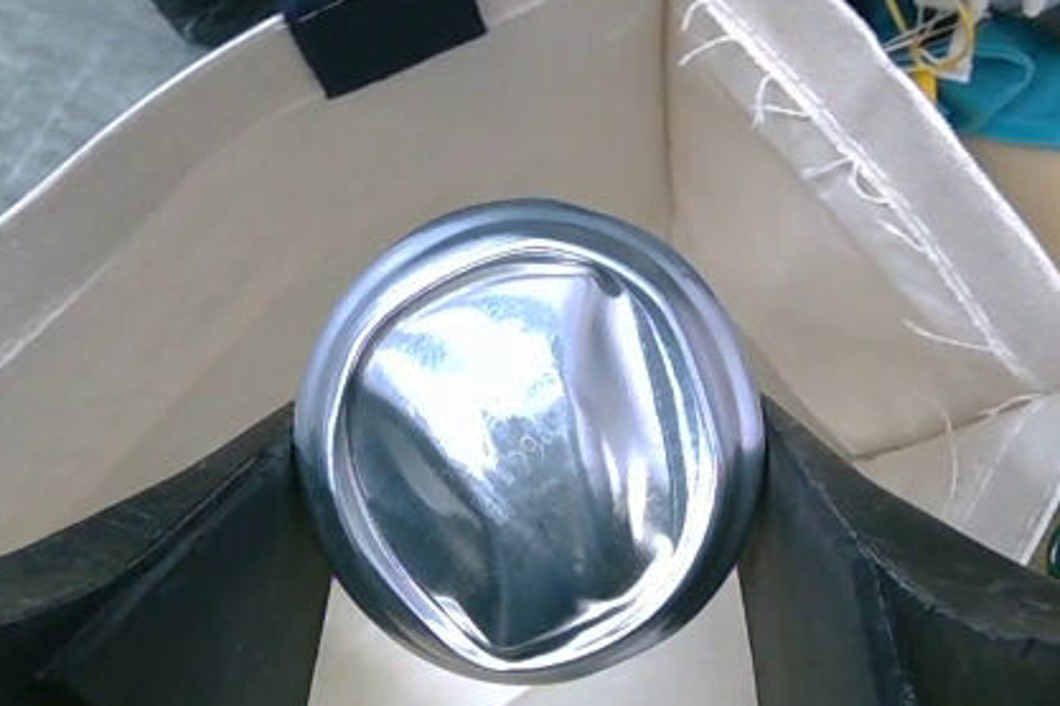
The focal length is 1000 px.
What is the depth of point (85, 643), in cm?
6.8
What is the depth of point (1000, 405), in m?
0.199
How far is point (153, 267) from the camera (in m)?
0.225
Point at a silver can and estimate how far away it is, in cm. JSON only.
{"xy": [532, 432], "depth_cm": 11.3}
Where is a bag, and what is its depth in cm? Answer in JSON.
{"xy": [158, 232], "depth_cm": 21.8}
